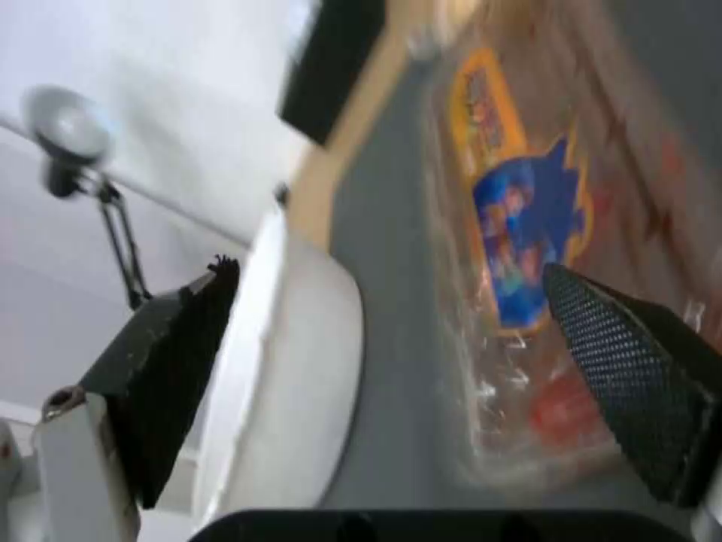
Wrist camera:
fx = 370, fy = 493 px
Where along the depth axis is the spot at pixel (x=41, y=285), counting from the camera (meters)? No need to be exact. 1.05 m
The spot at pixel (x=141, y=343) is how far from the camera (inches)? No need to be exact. 3 in
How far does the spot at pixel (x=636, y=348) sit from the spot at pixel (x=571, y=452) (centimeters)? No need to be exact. 8 cm
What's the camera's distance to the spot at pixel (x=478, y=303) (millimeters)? 214 mm
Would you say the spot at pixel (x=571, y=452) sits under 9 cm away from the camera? no
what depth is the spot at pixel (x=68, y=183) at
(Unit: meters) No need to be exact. 0.65 m
